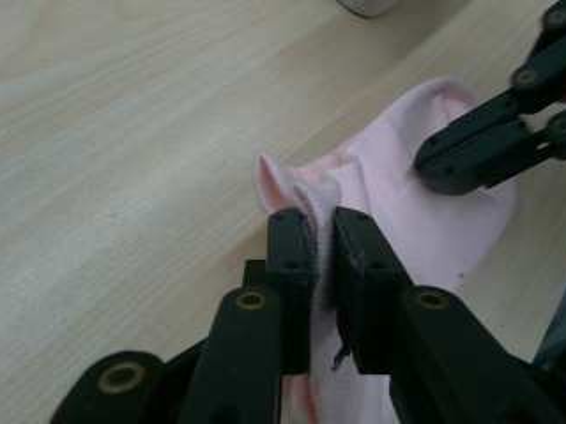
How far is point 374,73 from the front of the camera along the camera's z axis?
20.7 centimetres

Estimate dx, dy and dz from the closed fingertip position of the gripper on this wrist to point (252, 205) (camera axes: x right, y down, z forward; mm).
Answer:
(-24, -10, 48)

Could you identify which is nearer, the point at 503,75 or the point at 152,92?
the point at 152,92

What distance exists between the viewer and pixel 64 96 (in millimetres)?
152

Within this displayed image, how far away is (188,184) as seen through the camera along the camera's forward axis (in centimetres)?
15.6

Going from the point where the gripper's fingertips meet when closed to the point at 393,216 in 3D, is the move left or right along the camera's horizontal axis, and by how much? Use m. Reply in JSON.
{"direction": "right", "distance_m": 0.036}

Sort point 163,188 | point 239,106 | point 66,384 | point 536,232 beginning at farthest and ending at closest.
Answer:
1. point 536,232
2. point 239,106
3. point 163,188
4. point 66,384

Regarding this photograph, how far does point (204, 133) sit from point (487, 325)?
0.157m

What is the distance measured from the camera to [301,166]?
0.568ft

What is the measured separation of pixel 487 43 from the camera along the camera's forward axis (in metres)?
0.245

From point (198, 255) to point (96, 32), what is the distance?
0.352ft

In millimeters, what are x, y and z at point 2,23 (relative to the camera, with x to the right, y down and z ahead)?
(-113, -76, 154)

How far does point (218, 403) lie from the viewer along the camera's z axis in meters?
0.049

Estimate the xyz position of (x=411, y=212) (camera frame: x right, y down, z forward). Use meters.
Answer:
(0.055, 0.000, 0.164)

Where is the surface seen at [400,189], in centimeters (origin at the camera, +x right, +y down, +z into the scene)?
(5.0, -0.9, 16.4)

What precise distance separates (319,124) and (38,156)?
0.119m

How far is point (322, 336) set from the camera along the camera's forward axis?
94 millimetres

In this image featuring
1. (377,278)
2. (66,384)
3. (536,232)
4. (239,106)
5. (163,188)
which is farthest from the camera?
(536,232)

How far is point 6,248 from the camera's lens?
0.424 feet

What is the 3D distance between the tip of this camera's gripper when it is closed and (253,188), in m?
0.059

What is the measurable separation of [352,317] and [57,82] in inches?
5.81

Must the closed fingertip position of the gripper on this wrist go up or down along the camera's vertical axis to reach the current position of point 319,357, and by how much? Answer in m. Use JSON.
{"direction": "down", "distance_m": 0.028}

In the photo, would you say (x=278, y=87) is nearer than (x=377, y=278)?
No

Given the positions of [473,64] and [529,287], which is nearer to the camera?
[529,287]

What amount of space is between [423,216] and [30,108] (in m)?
0.164

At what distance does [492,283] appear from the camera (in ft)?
0.613
